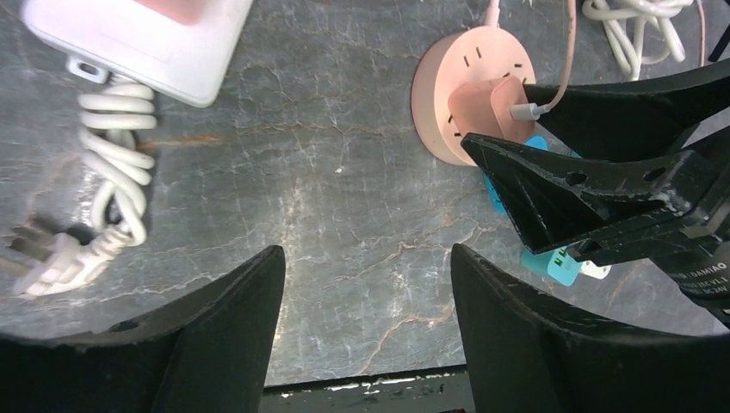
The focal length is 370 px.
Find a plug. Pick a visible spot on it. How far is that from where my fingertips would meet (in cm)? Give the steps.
Where the fingertips would meet: pixel (366, 254), depth ≈ 14.9 cm
Plug: pixel (69, 262), depth ≈ 17.7 cm
Ahead = object depth - fingertip depth = 17.7 - 14.9 = 2.8 cm
Right of the fingertips ≈ -14.3 cm
Down from the fingertips ≈ 0.8 cm
Distance = √(ahead² + right² + down²) = √(2.8² + (-14.3)² + 0.8²) = 14.6 cm
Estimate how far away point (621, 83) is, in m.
0.198
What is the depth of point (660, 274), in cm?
50.3
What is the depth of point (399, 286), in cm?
30.2
